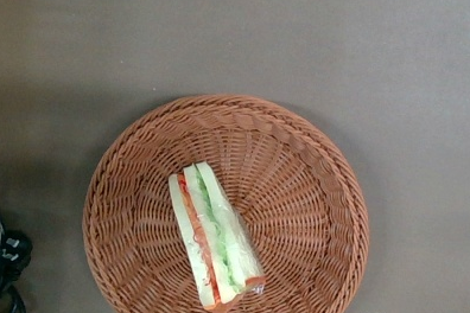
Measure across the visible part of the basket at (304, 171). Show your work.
True size: about 29.2 cm
Edge pixels: (83, 230), (368, 230)
Apparent size = 368 - 83 = 285 px
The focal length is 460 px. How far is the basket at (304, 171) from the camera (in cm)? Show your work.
Depth = focal length * true size / apparent size = 460 * 29.2 / 285 = 47.1 cm
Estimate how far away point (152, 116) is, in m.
0.45
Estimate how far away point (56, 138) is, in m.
0.51
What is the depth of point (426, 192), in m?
0.52
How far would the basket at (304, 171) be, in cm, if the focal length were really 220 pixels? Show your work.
Depth = focal length * true size / apparent size = 220 * 29.2 / 285 = 22.5 cm
